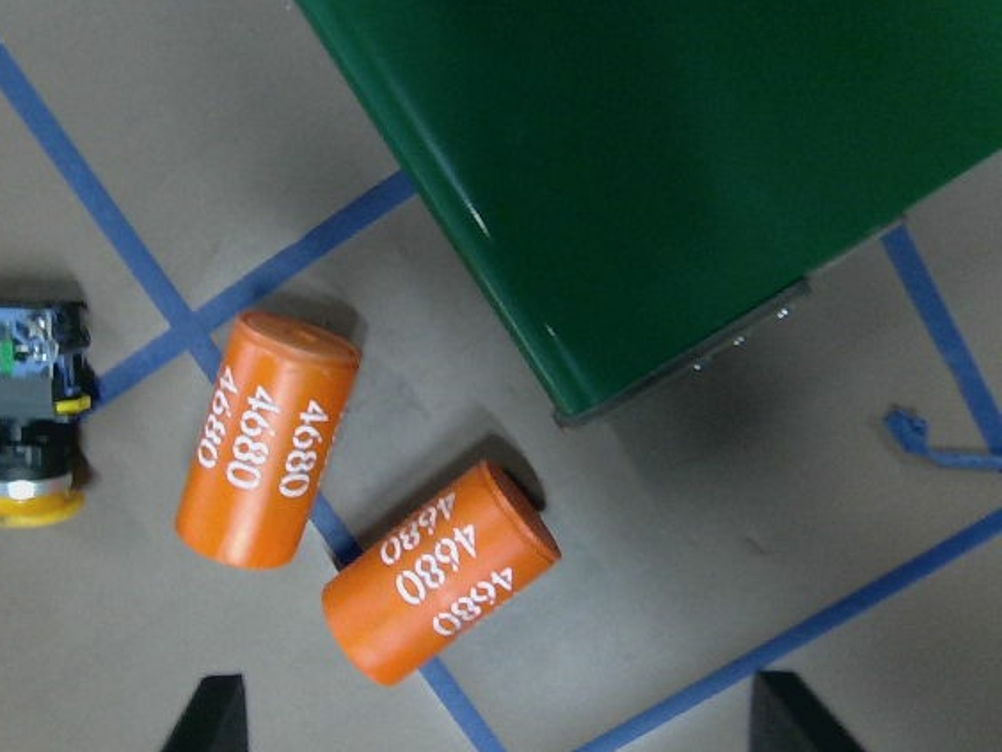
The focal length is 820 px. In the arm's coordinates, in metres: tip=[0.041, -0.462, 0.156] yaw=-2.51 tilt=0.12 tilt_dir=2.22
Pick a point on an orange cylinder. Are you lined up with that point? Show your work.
Orange cylinder: at (285, 381)
Going straight down, the gripper lands at: (469, 437)
Gap right in the image ≈ -0.062 m
Gap up in the image ≈ 0.033 m
Image right, in the arm's axes = (cos(yaw), sin(yaw)) = (cos(-2.51), sin(-2.51)) = (-0.807, -0.590)
Image up, in the arm's axes = (-sin(yaw), cos(yaw)) = (0.590, -0.807)
Move = gap right × image right + gap up × image up = -0.062 × (-0.807, -0.590) + 0.033 × (0.590, -0.807) = (0.070, 0.010) m
Goal = tip + move = (0.041, -0.462) + (0.070, 0.010) = (0.111, -0.452) m
Distance to move = √(0.070² + 0.010²) = 0.071 m
Lined up (within 0.02 m)? 0.071 ≥ 0.02, so no
